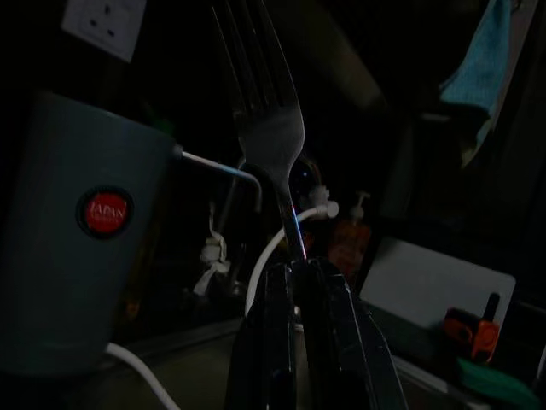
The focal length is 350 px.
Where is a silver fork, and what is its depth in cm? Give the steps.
Pixel: (262, 96)
Opposite edges: (238, 136), (302, 120)
Size in the image = sqrt((302 - 238)**2 + (136 - 120)**2) = 66 px
Physical size ~ 2.3 cm
Distance = focal length * physical size / size in the image = 350 * 2.3 / 66 = 12.2 cm
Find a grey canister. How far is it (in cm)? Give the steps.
Pixel: (94, 166)
Opposite edges: (21, 373), (108, 113)
Size in the image = sqrt((108 - 21)**2 + (373 - 113)**2) = 274 px
Physical size ~ 22.5 cm
Distance = focal length * physical size / size in the image = 350 * 22.5 / 274 = 28.7 cm
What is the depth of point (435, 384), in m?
0.628
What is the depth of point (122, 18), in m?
0.408
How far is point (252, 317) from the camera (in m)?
0.081
